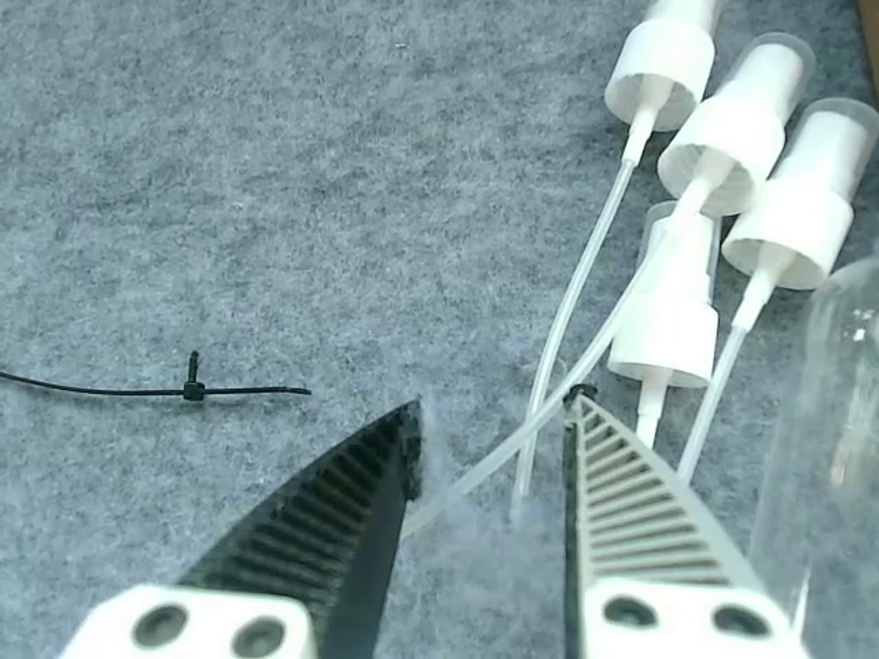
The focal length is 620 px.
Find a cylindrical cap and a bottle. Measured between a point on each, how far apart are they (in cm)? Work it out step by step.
Cylindrical cap: pixel (669, 47), depth ≈ 14.6 cm
Bottle: pixel (813, 552), depth ≈ 14.2 cm
Difference across the image ≈ 12.2 cm
Depth difference = 14.6 − 14.2 = 0.4 cm
Distance = √(difference across the image² + depth difference²) = √(12.2² + 0.4²) = 12.2 cm
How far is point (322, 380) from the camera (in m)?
0.172
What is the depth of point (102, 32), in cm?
20.6
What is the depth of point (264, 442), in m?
0.172
